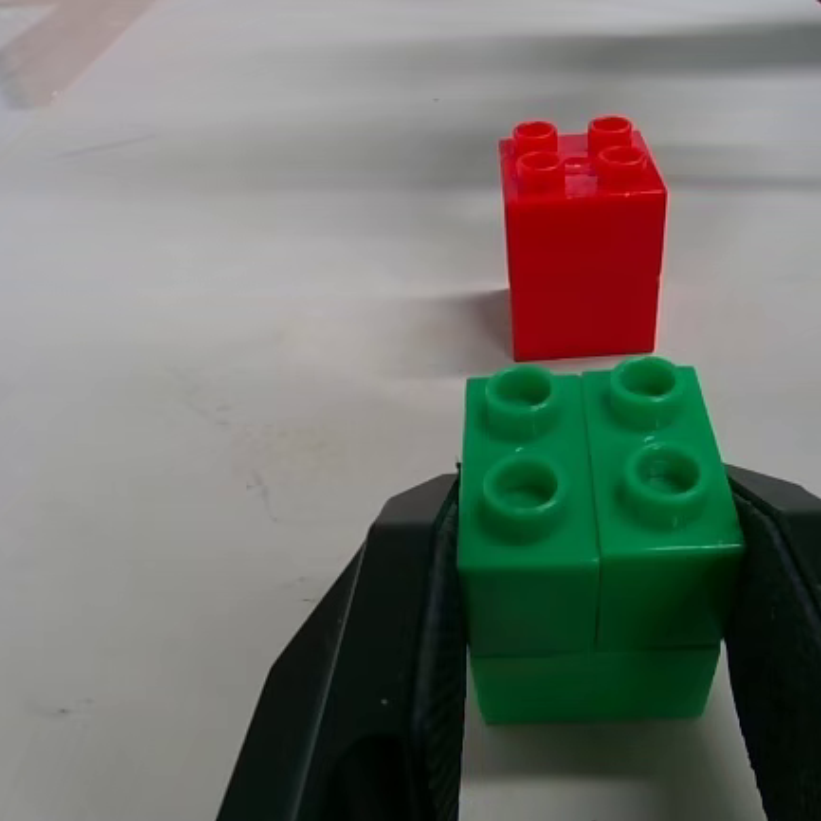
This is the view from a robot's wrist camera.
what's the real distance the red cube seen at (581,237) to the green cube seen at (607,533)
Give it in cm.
It comes to 8.1 cm.
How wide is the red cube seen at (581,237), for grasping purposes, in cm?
3.0 cm or so.
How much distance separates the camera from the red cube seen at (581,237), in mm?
Roughly 144 mm.
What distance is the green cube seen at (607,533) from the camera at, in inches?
The green cube seen at (607,533) sits about 3.1 in away.
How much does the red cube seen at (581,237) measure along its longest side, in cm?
It comes to about 4.8 cm.
